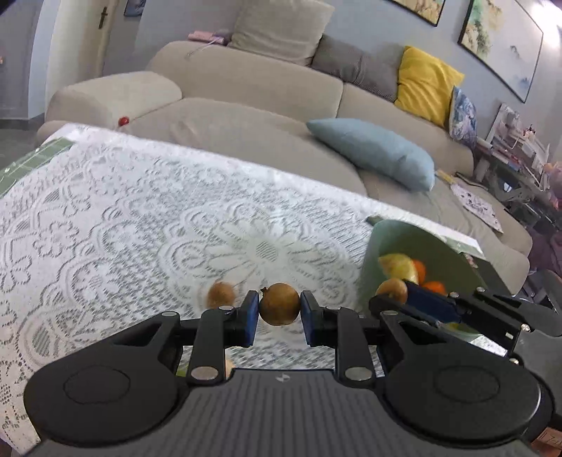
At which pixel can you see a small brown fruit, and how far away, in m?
[280, 304], 0.141 m

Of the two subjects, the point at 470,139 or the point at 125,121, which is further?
the point at 470,139

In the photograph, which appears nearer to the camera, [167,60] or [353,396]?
[353,396]

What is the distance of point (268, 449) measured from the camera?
37mm

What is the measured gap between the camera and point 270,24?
3.223ft

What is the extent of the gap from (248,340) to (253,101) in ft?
3.951

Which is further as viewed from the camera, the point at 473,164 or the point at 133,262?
the point at 473,164

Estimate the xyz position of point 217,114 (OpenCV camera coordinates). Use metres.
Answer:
(-0.210, -0.395, 0.777)

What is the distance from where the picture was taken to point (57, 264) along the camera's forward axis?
0.670 feet

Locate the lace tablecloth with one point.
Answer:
[140,225]

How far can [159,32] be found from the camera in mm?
1029

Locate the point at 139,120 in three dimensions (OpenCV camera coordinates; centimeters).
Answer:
(-40.9, -32.9, 62.3)

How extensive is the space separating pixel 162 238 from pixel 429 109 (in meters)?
1.486

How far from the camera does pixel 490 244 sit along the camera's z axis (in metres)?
0.765

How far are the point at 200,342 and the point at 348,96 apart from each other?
4.411 ft

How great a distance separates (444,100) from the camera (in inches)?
45.70

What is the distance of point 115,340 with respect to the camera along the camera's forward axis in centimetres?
6.9

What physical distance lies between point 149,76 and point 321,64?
32.54 inches

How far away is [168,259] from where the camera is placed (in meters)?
0.271
